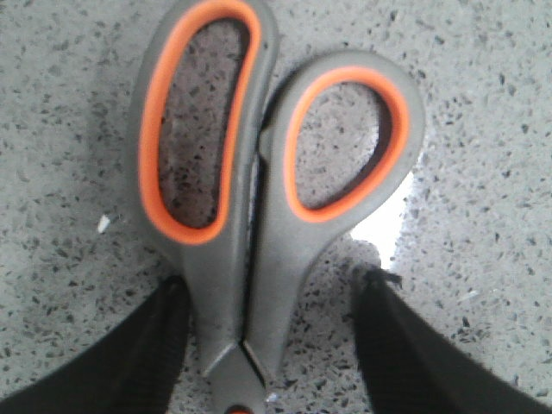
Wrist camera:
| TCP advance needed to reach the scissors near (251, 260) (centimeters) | 0.5 |
